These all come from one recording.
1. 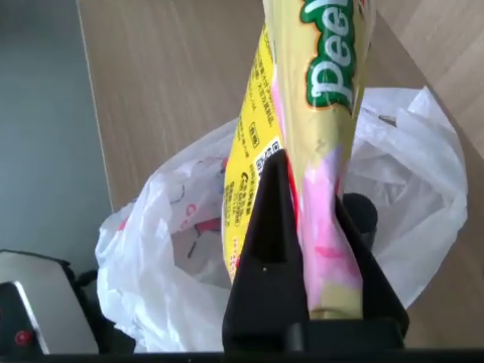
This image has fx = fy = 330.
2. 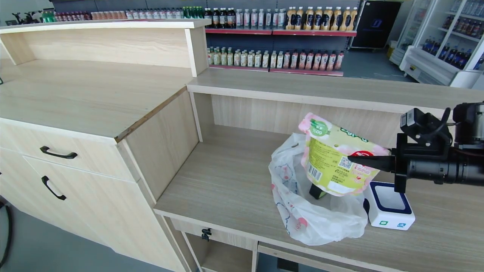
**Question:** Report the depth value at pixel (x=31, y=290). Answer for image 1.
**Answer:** About 78.0 cm.

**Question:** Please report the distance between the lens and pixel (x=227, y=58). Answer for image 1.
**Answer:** Around 46.2 cm.

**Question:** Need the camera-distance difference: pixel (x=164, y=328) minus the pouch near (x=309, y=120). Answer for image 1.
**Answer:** The gap is 13.9 cm.

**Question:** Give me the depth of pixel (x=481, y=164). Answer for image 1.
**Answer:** I'd say 42.4 cm.

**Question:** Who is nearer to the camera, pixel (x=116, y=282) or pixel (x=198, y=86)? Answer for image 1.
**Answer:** Pixel (x=116, y=282) is closest.

